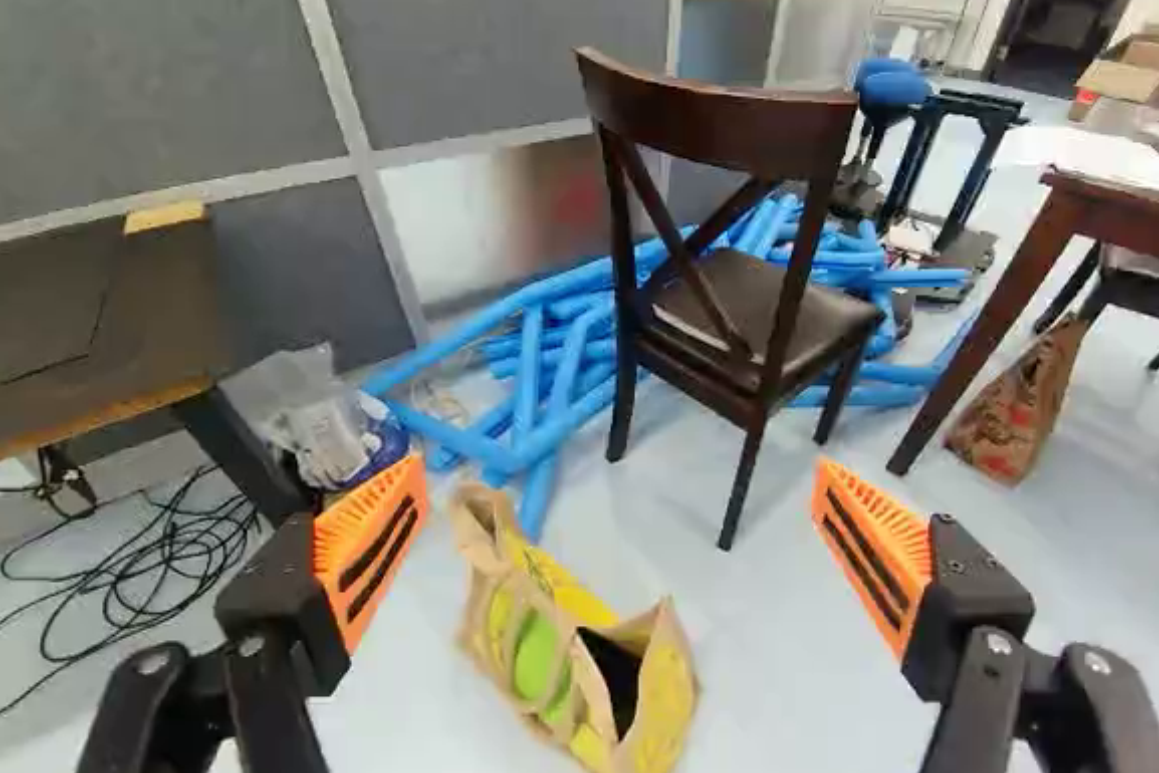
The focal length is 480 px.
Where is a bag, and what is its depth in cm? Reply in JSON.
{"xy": [605, 687], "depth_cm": 59.9}
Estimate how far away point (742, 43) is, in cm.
149.7
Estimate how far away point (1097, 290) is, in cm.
122.2
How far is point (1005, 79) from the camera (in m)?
5.279
